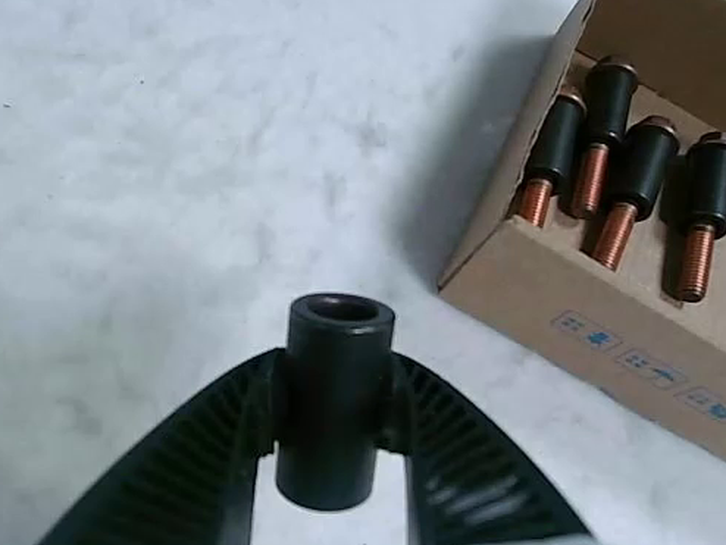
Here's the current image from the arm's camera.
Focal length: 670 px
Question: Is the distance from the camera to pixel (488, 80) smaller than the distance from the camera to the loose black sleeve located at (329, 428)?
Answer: No

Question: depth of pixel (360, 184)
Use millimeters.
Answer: It's roughly 241 mm from the lens.

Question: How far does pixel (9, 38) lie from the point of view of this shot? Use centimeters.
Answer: 23.8 cm or so.

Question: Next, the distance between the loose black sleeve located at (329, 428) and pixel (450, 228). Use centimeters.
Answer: About 13.1 cm.

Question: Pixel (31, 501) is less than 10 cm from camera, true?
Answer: No

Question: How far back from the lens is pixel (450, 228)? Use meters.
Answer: Roughly 0.240 m.

